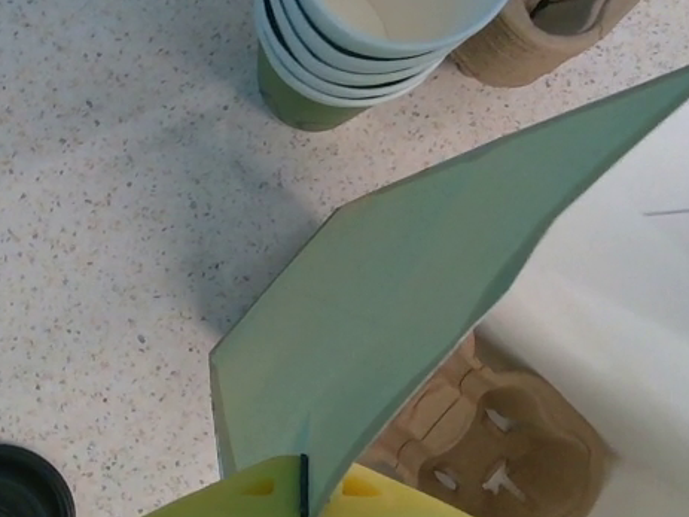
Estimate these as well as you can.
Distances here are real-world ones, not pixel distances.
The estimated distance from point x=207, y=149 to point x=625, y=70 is 29.6 cm.
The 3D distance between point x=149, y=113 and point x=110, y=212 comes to 6.3 cm.
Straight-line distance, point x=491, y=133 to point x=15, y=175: 29.8 cm.
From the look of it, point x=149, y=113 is 33.9 cm from the camera.
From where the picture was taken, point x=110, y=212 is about 33.2 cm away.
